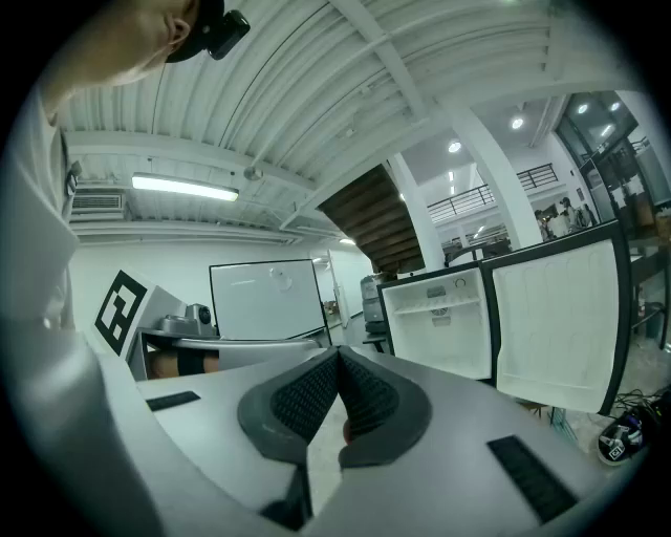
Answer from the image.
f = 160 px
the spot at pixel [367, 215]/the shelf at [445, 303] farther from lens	the spot at pixel [367, 215]
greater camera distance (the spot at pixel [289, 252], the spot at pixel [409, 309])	the spot at pixel [289, 252]
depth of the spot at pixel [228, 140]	1.19 m
